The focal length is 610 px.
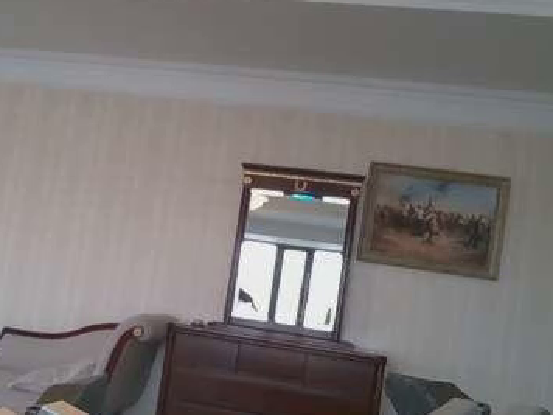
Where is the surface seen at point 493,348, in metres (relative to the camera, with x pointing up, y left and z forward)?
(-0.808, -1.223, 3.565)

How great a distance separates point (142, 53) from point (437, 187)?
1.971m

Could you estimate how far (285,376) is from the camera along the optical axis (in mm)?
3155

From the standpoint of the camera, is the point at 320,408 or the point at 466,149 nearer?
the point at 320,408

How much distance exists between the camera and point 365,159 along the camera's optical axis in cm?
379.5

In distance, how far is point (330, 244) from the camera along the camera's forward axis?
3696 mm

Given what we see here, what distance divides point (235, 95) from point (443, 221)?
1.481m

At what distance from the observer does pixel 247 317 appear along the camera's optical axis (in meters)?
3.655

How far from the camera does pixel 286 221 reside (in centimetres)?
373.1

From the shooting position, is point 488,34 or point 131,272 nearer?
point 488,34

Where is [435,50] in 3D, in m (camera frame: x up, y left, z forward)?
(0.813, -0.819, 3.335)

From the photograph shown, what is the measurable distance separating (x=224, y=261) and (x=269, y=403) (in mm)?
957

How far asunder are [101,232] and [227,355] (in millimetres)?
1231

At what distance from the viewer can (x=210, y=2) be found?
305.8 centimetres

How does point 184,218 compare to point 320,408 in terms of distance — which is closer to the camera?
point 320,408

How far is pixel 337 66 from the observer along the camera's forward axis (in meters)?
3.675

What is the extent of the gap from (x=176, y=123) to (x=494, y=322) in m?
2.250

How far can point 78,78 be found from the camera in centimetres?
399.4

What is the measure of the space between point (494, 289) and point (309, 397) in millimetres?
1281

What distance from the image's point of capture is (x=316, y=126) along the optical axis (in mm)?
3847

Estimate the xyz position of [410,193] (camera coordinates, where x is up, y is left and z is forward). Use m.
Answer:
(0.078, -0.786, 3.738)
